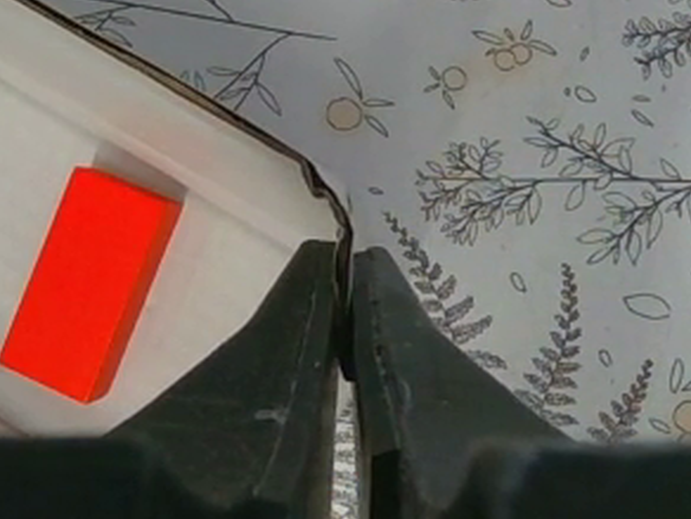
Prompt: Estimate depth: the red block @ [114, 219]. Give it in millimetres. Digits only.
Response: 236

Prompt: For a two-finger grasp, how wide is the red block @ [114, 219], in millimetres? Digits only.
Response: 26

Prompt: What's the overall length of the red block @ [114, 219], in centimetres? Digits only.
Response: 4.9

